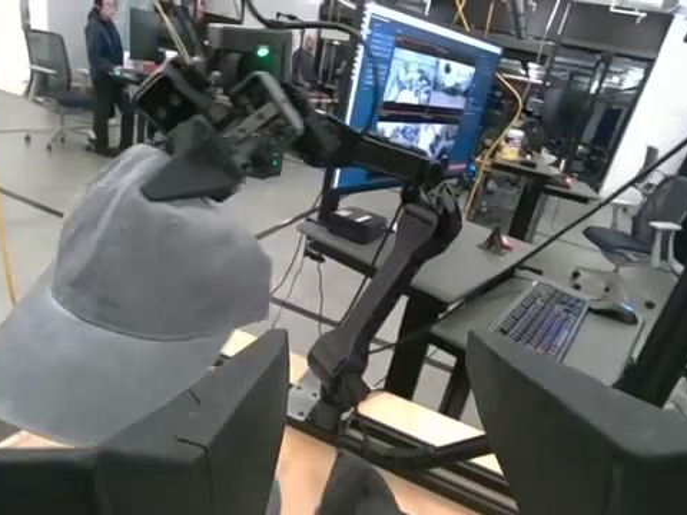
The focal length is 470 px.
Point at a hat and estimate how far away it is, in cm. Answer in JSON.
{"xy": [112, 336], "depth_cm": 29.3}
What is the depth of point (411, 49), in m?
1.058
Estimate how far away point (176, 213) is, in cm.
31.4
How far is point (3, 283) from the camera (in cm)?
247.0
